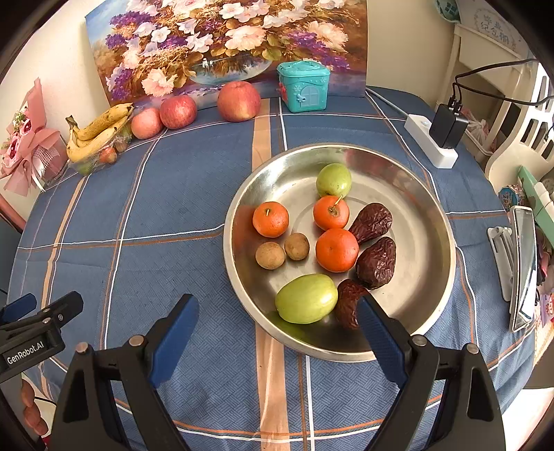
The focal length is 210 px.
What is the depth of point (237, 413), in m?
0.138
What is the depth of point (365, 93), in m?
0.348
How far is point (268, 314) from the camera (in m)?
0.158
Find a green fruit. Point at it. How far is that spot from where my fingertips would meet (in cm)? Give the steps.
Where the fingertips would meet: pixel (277, 297), depth ≈ 12.9 cm
Green fruit: pixel (306, 298), depth ≈ 15.4 cm
Ahead = object depth - fingertip depth = 15.4 - 12.9 = 2.5 cm
Right of the fingertips ≈ 2.2 cm
Down from the fingertips ≈ 0.8 cm
Distance = √(ahead² + right² + down²) = √(2.5² + 2.2² + 0.8²) = 3.4 cm
